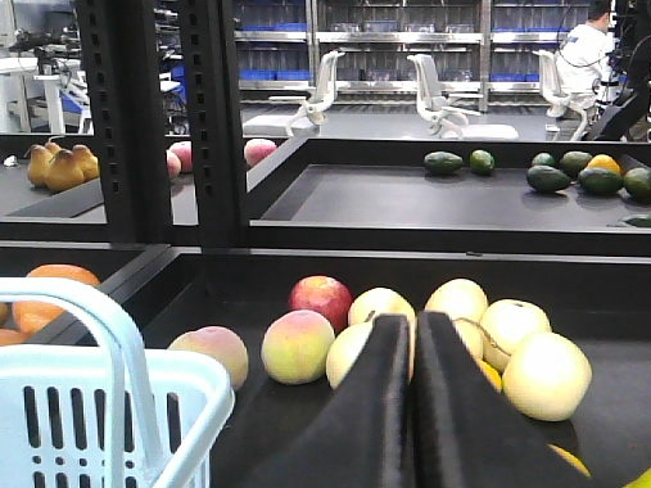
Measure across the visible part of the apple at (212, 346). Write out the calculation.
True size ~ 7.1 cm
Endpoints: (188, 332), (248, 369)
Size in the image = sqrt((248 - 188)**2 + (369 - 332)**2) = 70 px
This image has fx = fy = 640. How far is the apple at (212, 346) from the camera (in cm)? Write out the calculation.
Distance = focal length * true size / size in the image = 640 * 7.1 / 70 = 64.9 cm
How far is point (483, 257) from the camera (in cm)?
83.9
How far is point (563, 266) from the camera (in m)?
0.831
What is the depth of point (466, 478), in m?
0.067
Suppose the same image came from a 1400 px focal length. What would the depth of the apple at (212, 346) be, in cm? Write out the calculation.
Distance = focal length * true size / size in the image = 1400 * 7.1 / 70 = 142.0 cm
